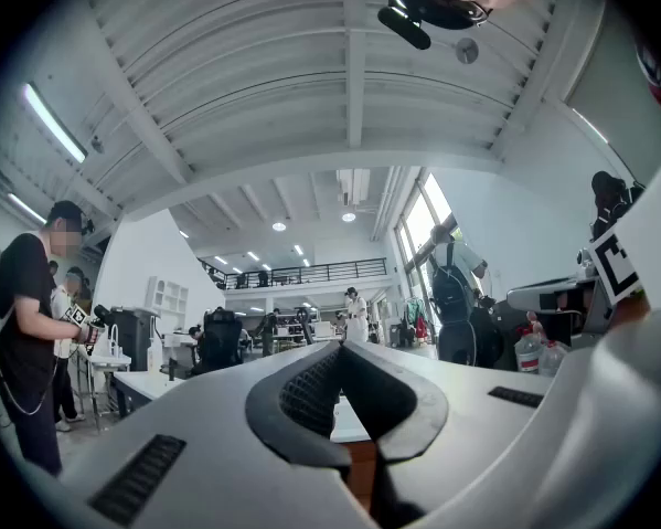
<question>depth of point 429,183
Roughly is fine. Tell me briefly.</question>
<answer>Looking through the camera, point 429,183 is about 3.8 metres away.</answer>
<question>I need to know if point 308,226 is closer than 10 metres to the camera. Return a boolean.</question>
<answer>True</answer>
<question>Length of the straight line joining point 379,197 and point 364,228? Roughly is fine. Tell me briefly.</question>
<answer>The 3D distance between point 379,197 and point 364,228 comes to 2.0 metres.</answer>
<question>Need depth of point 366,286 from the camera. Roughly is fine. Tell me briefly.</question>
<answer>Judging by eye, point 366,286 is 6.9 metres from the camera.</answer>
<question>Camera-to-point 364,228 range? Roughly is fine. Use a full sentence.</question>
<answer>The estimated depth of point 364,228 from the camera is 7.7 metres.</answer>
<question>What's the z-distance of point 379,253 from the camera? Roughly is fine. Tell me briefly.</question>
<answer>Point 379,253 is at a depth of 7.5 metres.</answer>
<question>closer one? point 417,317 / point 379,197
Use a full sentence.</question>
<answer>Comparing point 417,317 and point 379,197, the smaller distance from the camera belongs to point 417,317.</answer>
